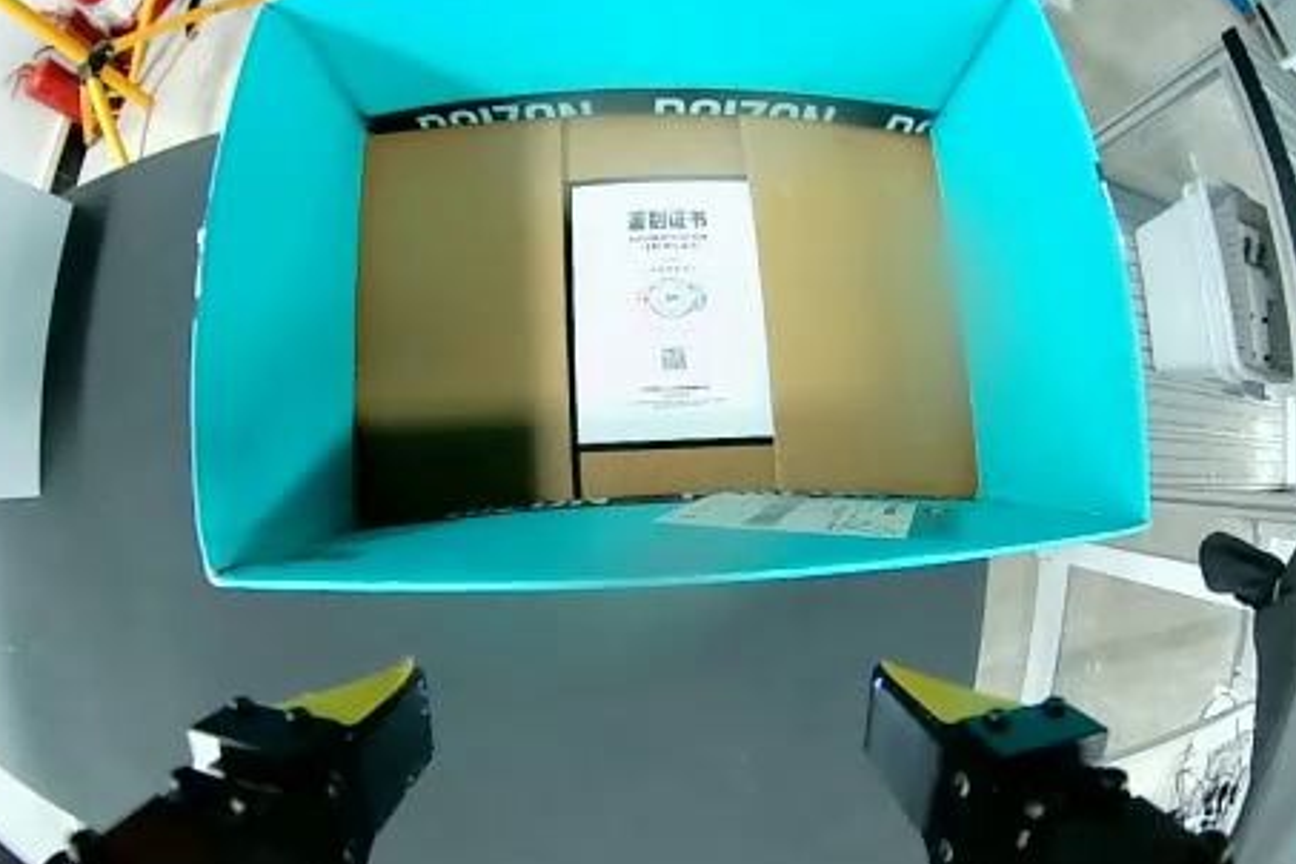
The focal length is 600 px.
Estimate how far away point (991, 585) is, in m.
1.136
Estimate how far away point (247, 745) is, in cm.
6.2
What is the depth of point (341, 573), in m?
0.201
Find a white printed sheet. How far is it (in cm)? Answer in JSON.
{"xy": [662, 304], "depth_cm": 34.6}
